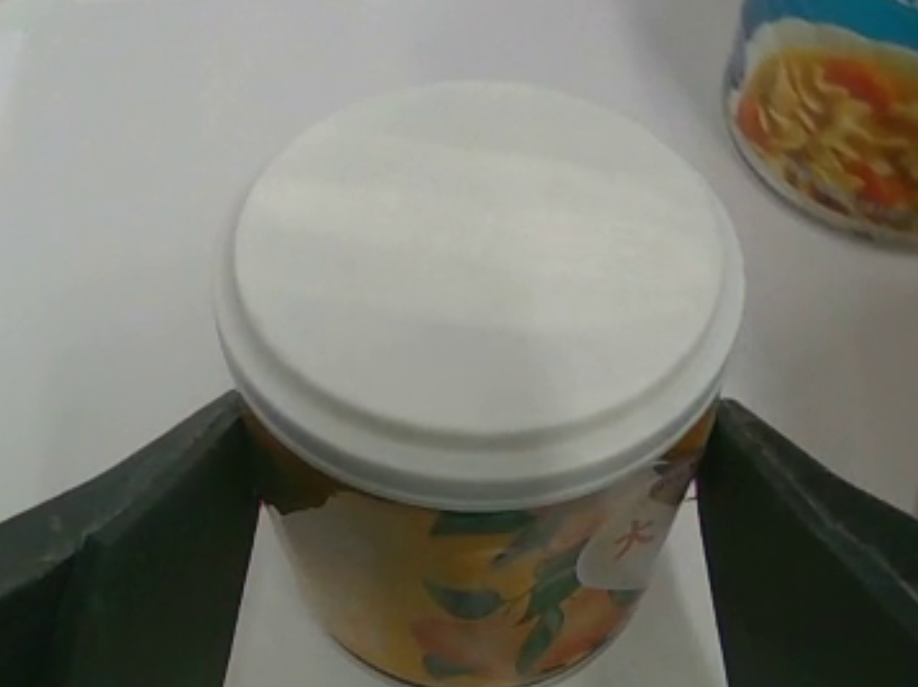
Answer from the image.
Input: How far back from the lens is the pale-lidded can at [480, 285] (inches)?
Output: Estimated at 4.6 in.
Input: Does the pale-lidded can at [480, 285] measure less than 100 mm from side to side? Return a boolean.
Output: True
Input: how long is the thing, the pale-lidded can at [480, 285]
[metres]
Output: Best guess, 0.090 m.
